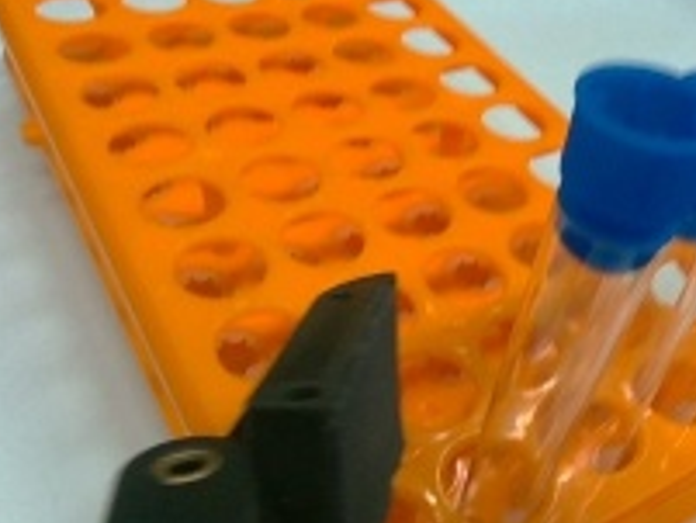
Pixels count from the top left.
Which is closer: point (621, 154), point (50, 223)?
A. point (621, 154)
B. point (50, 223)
A. point (621, 154)
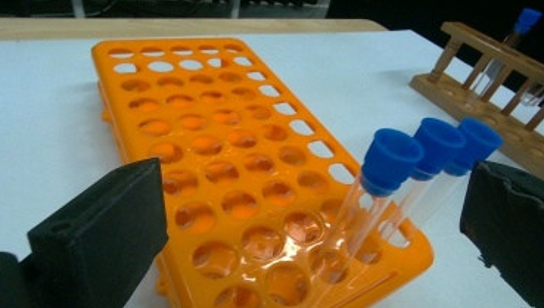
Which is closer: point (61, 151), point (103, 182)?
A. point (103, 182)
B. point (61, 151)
A. point (103, 182)
